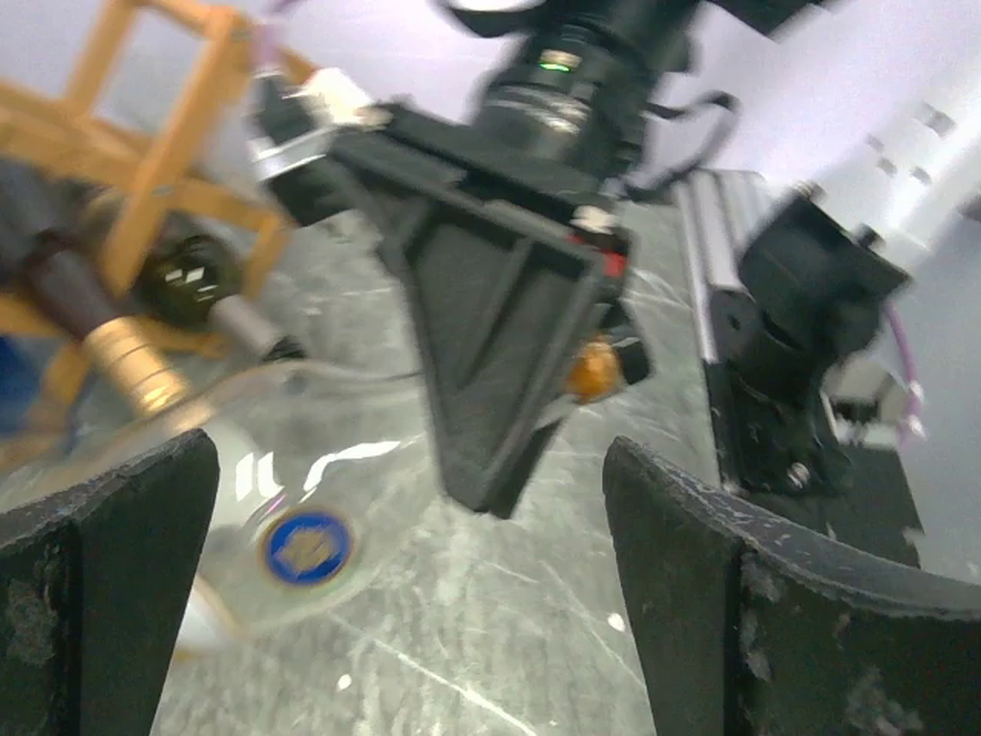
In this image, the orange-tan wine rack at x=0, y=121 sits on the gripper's left.
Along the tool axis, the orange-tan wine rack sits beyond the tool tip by 217 millimetres.
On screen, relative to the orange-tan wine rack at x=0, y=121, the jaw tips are lower.
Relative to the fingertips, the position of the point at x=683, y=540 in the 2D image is lower.
